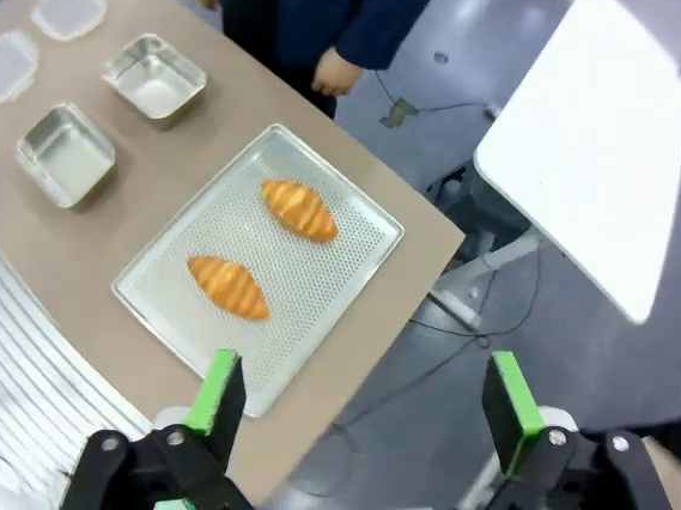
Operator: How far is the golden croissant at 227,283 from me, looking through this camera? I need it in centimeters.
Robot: 60.5 cm
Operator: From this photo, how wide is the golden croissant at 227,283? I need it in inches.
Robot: 2.7 in
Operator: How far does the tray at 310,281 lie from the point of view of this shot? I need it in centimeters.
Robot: 69.0 cm
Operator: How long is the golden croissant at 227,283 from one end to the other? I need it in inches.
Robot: 4.7 in
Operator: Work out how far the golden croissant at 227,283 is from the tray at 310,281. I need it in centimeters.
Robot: 14.0 cm
